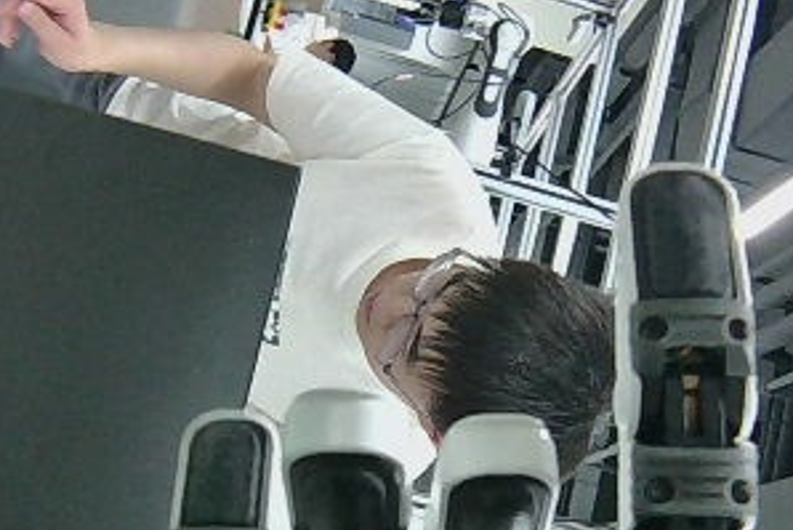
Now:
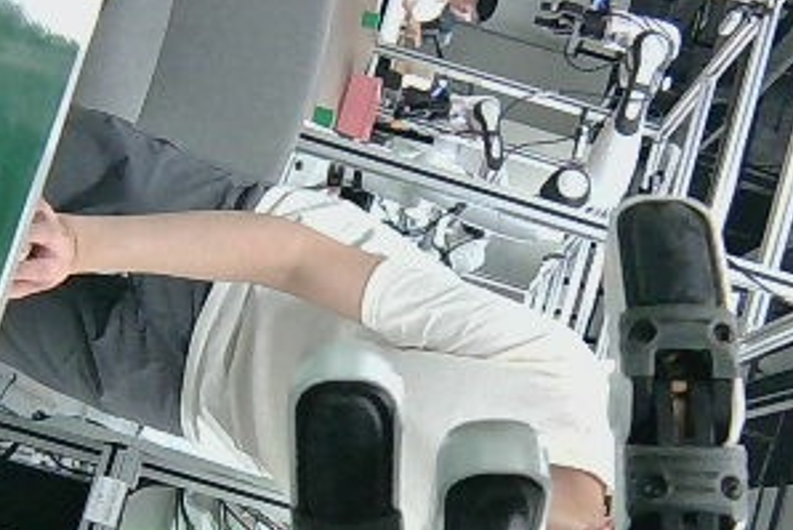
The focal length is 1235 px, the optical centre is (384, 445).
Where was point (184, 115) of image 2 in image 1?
hidden
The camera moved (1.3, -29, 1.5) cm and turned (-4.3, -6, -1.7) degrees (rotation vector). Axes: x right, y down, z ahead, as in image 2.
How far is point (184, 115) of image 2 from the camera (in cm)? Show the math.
Same point in image 1: hidden, so can't triangulate
Depth ≈ 193.1 cm
